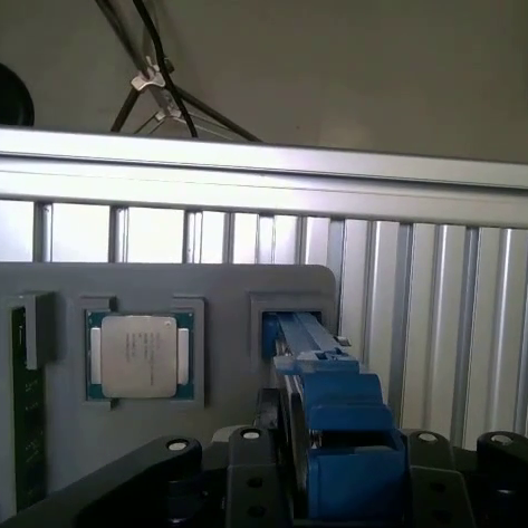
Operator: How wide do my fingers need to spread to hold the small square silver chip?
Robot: Width-wise, the small square silver chip comes in at 3.7 centimeters.
